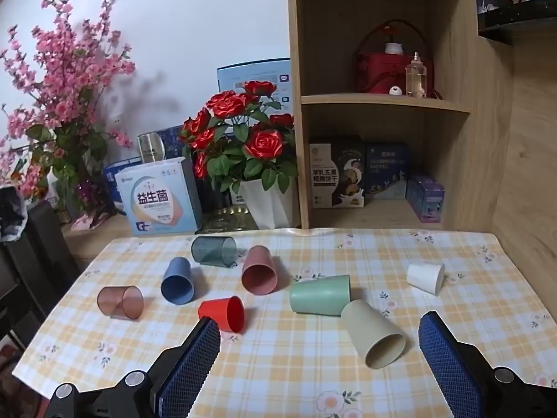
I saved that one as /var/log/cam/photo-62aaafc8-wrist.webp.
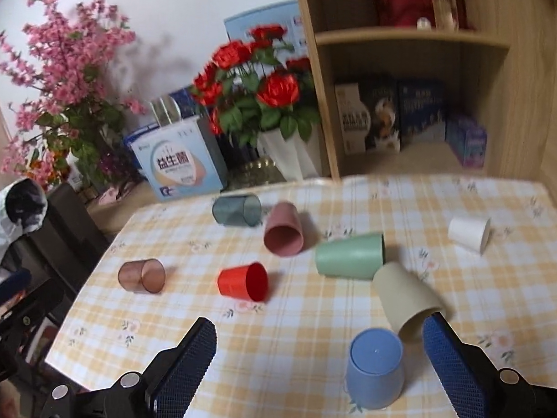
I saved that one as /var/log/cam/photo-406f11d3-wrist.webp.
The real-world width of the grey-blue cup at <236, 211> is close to 7 centimetres.
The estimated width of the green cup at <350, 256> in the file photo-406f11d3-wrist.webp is 7 centimetres.
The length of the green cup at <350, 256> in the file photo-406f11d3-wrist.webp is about 11 centimetres.
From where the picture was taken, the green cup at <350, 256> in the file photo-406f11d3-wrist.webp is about 42 centimetres away.
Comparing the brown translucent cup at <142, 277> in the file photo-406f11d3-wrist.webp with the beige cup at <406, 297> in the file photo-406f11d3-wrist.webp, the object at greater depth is the brown translucent cup.
